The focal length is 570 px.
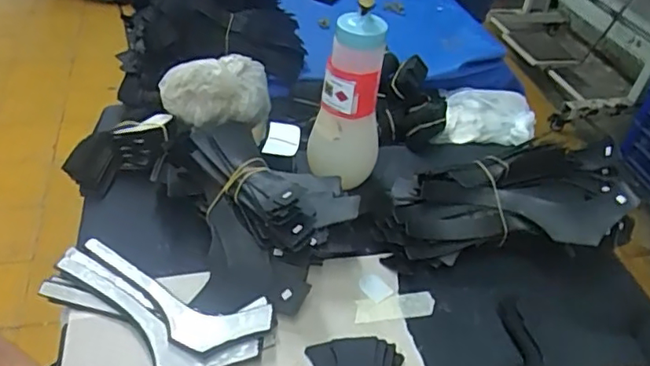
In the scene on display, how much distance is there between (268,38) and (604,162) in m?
0.41

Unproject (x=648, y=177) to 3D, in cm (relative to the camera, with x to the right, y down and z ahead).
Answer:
(102.4, -1.6, 181.2)

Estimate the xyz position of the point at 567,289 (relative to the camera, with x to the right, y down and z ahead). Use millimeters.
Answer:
(207, 91, 488)

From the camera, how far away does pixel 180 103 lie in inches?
24.12

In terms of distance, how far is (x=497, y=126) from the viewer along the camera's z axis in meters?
0.69

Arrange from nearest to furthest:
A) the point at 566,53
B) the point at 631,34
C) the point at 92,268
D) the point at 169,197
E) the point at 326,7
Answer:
the point at 92,268
the point at 169,197
the point at 326,7
the point at 631,34
the point at 566,53

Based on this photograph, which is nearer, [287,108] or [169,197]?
[169,197]

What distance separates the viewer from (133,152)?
0.57 m

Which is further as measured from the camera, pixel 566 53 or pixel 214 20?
pixel 566 53

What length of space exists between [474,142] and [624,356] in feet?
0.99

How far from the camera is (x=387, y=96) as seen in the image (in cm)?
71.2

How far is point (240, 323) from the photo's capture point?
0.45 m

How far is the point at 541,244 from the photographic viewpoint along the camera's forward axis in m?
0.51

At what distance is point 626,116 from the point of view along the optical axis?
2.02 m

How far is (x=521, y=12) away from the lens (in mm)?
2517

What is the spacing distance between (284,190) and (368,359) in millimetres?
148

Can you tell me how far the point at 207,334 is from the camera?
43.8 centimetres

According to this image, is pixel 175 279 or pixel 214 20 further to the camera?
pixel 214 20

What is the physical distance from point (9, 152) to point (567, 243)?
1794 mm

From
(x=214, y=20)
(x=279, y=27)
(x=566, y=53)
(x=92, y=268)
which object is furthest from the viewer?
(x=566, y=53)

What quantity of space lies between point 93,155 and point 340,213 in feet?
0.81

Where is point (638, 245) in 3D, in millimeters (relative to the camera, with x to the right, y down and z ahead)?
(857, 171, 1563)

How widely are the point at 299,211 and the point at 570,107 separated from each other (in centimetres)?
179.8
